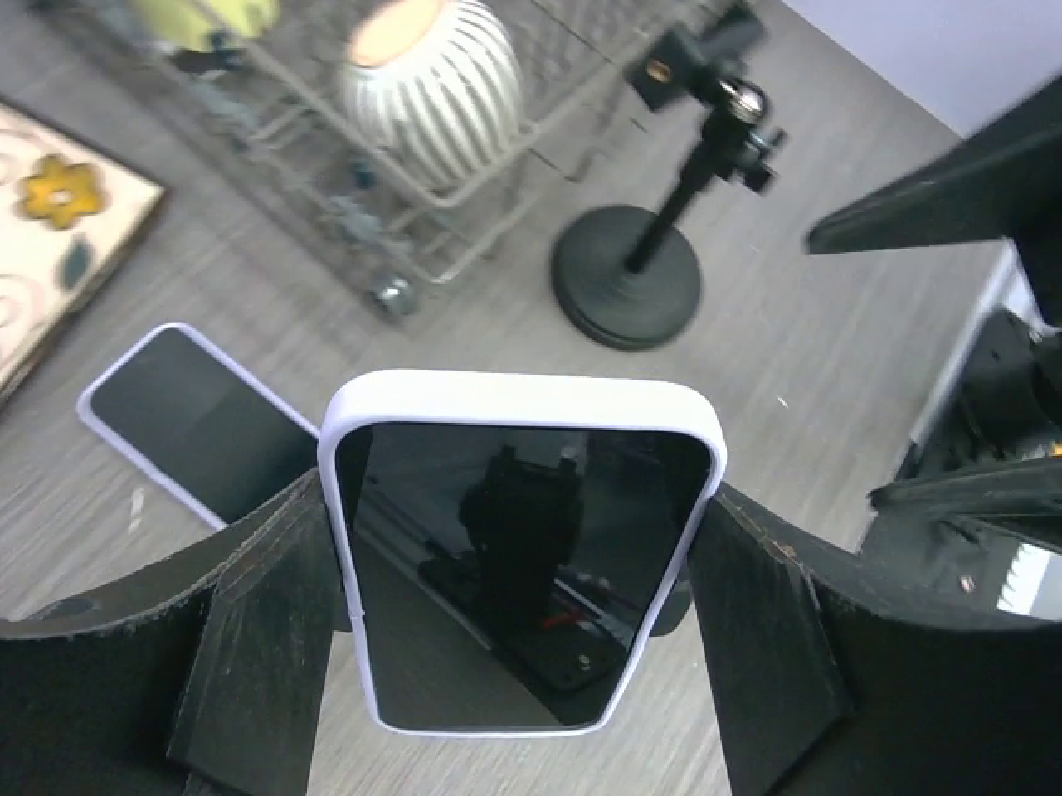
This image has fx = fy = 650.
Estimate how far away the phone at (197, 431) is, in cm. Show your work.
True size ≈ 7.8 cm
Opposite edges: (156, 482), (246, 372)
Size in the image = √((246 − 156)² + (482 − 372)²) = 142 px
Distance from the camera = focal length × true size / size in the image = 650 × 7.8 / 142 = 35.7 cm
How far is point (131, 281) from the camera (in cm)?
39.7
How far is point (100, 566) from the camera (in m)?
0.347
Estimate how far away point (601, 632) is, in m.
0.159
